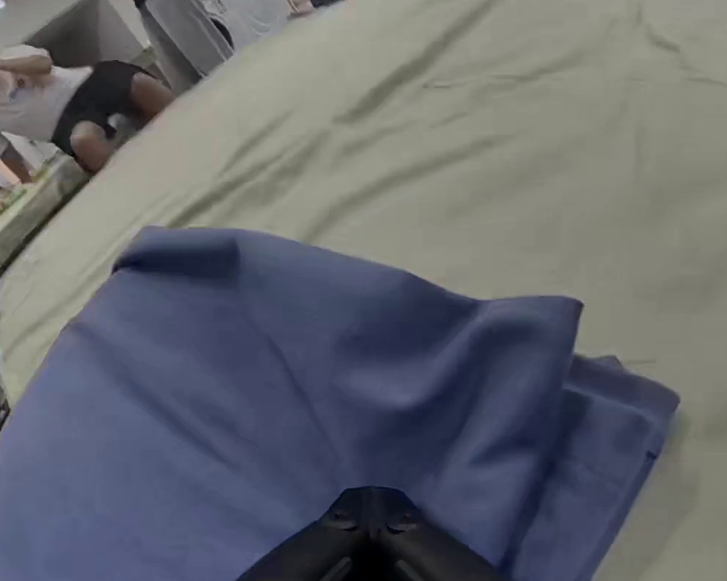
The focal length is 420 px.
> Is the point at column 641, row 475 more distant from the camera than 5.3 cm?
yes
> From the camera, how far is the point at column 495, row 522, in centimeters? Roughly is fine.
8 cm
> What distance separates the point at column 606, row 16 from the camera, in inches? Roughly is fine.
11 in
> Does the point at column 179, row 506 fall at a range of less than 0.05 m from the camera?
no
